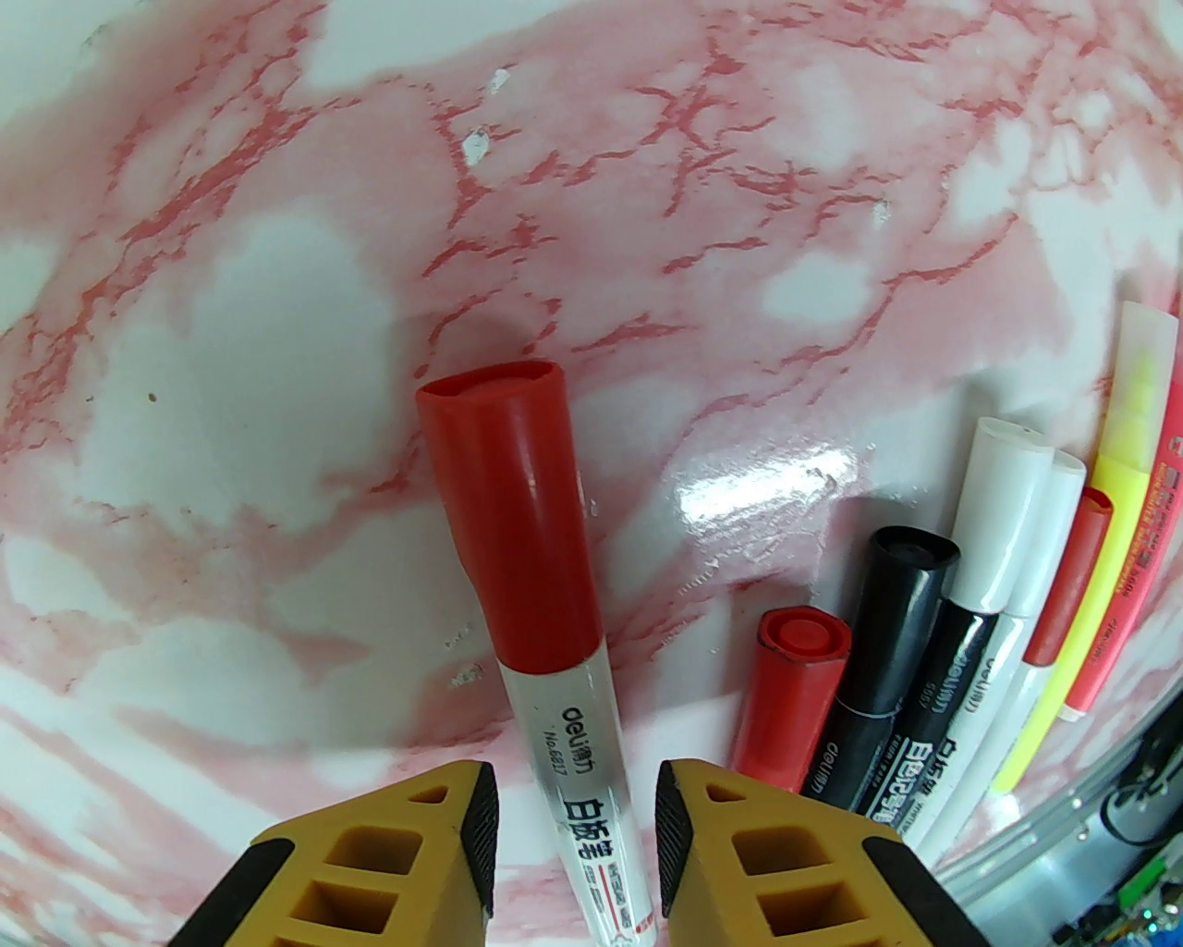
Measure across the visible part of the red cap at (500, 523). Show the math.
Physical size ~ 1.6 cm
Edge pixels: (452, 534), (582, 506)
Size in the image = sqrt((582 - 452)**2 + (534 - 506)**2) = 133 px
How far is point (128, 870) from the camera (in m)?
0.11
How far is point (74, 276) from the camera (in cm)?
6.4
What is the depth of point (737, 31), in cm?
6.6
